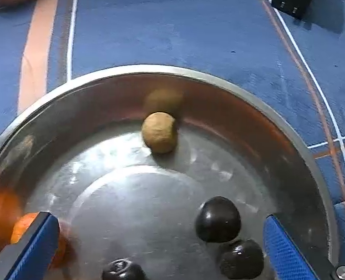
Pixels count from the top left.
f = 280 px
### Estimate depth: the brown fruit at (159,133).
Roughly 17.6 cm from the viewpoint.

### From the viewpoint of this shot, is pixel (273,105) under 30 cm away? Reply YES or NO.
YES

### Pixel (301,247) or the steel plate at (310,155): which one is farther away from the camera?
I'd go with the steel plate at (310,155).

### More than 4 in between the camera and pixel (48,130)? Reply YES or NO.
YES

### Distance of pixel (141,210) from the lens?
Depth: 17.7 cm.

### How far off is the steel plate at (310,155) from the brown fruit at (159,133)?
That's roughly 9.6 cm.

